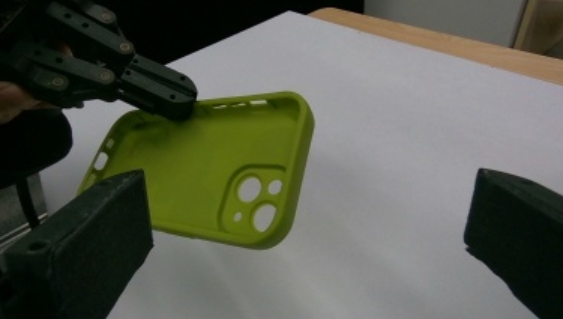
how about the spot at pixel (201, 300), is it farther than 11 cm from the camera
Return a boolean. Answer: true
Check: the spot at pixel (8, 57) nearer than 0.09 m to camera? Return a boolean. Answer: false
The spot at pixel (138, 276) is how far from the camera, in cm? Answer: Around 25.8 cm.
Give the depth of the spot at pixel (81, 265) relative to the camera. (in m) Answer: Roughly 0.061 m from the viewpoint.
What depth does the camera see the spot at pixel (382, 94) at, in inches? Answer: Roughly 15.4 in.
